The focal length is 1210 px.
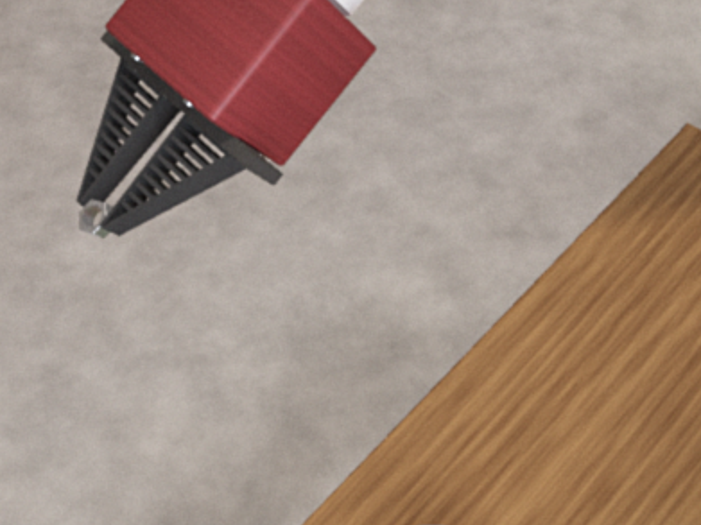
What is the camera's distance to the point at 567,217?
1923mm

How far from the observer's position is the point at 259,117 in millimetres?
450

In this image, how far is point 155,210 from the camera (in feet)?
1.539

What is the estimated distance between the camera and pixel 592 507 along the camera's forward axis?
0.803 meters

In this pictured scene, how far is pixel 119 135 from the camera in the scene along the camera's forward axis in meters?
0.479

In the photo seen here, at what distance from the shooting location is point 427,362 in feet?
5.751

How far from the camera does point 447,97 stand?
2.104 m

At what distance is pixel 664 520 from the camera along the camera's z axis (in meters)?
0.796

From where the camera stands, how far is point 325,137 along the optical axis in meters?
2.046
